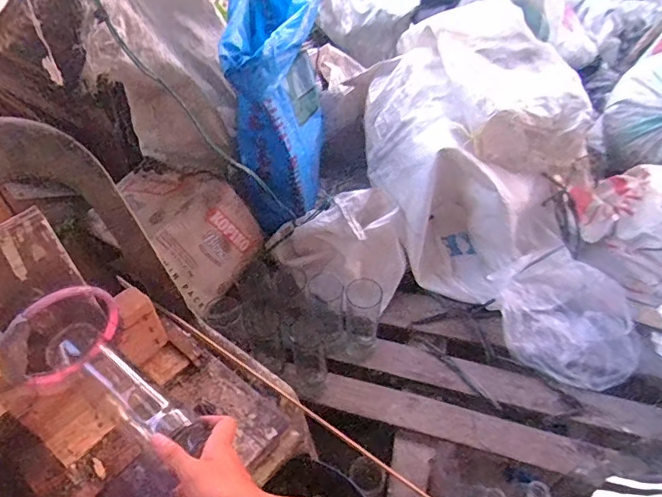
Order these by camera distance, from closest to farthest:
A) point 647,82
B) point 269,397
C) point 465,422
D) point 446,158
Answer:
point 269,397 → point 465,422 → point 446,158 → point 647,82

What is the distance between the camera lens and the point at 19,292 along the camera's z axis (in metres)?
0.594

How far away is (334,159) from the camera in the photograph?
1.510m

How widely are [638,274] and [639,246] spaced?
0.068 m

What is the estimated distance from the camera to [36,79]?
116.5cm

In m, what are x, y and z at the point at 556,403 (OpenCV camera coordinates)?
(0.466, 0.324, 1.001)

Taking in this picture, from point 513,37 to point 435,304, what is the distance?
2.287ft

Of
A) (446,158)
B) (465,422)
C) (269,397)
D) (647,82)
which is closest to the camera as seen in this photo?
(269,397)

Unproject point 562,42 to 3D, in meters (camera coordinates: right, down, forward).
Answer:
(0.839, -0.743, 1.878)

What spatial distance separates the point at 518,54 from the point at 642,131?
44.5 centimetres

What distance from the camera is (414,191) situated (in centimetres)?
116.1

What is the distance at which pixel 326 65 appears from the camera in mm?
1558

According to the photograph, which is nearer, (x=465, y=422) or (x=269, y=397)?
(x=269, y=397)

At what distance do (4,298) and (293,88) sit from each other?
2.616 feet

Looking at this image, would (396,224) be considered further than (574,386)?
Yes

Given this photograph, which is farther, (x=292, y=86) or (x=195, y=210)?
(x=292, y=86)

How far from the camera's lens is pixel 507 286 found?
1.140 metres

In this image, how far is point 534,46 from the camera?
125.3cm

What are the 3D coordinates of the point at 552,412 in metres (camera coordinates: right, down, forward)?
(0.455, 0.340, 0.994)

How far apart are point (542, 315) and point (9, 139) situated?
104.3 cm

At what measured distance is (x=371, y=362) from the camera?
106.5 centimetres

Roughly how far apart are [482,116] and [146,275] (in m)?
0.779

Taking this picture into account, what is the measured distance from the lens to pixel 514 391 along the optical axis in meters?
1.026
